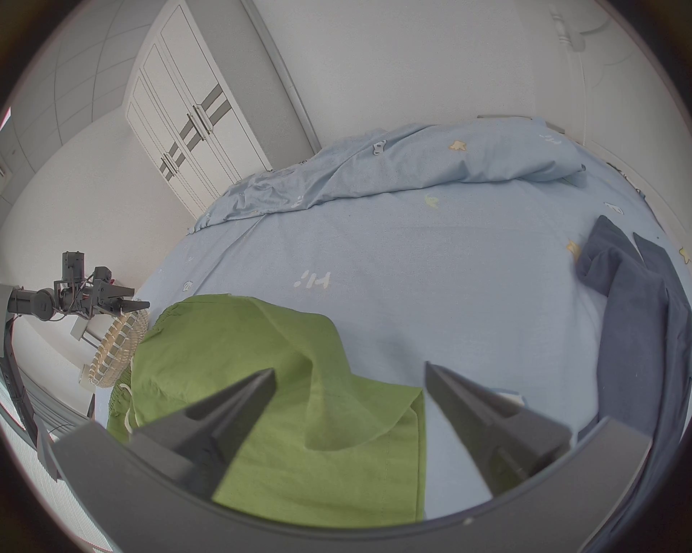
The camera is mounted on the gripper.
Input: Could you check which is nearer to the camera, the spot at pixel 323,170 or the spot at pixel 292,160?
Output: Closer: the spot at pixel 323,170
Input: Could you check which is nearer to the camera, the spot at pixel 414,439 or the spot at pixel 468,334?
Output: Closer: the spot at pixel 414,439
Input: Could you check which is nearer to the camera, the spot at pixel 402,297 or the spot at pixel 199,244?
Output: Closer: the spot at pixel 402,297
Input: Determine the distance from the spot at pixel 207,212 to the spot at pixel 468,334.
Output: 1.081 meters
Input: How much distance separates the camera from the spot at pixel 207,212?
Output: Maybe 0.772 meters.
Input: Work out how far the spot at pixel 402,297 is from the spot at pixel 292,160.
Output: ~1.341 meters
